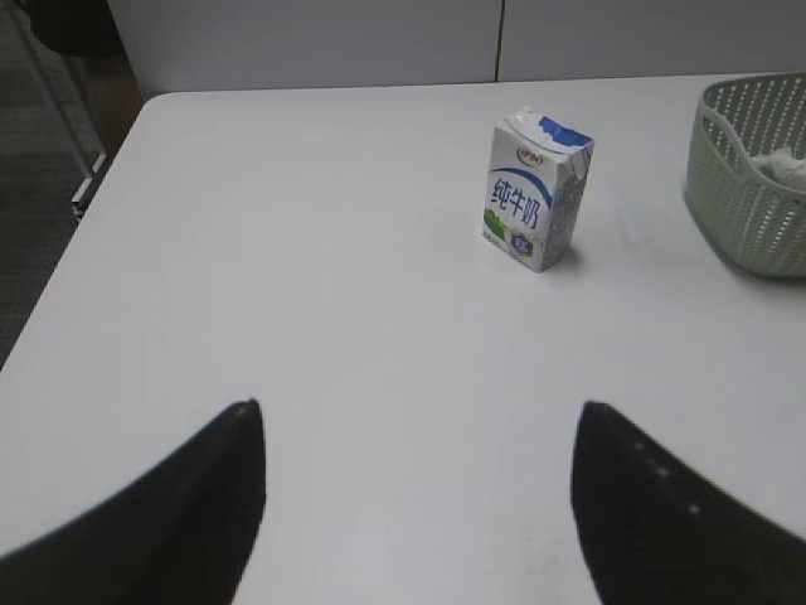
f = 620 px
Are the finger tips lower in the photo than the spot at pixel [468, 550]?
No.
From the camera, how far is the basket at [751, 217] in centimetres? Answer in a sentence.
It's 45.7 cm away.
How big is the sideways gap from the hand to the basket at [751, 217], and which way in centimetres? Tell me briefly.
25.0 cm to the right.
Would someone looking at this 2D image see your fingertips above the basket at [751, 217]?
No.
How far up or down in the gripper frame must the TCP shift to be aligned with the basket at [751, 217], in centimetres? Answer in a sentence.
Move the gripper 4.7 cm down.
